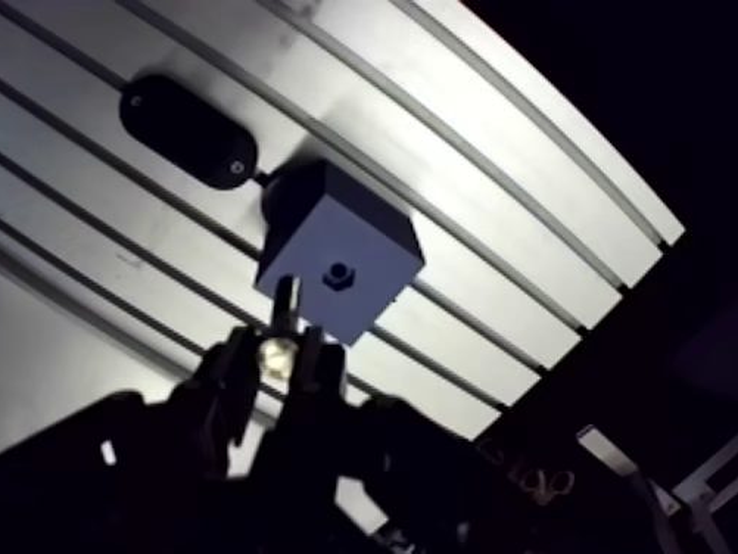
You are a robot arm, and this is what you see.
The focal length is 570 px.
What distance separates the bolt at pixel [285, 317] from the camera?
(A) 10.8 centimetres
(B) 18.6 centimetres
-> (B)
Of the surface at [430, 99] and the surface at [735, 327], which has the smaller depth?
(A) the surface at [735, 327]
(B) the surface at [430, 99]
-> (B)
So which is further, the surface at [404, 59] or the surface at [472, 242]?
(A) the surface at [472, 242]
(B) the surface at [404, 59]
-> (A)
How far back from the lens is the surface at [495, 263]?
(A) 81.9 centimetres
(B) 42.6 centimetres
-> (B)
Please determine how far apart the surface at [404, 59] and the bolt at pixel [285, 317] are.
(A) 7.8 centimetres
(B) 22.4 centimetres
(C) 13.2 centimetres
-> (B)
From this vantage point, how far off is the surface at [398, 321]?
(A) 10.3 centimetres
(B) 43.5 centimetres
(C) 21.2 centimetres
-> (B)
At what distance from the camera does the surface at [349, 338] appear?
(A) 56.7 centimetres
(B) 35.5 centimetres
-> (B)
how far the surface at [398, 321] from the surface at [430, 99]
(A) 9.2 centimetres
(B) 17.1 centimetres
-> (B)
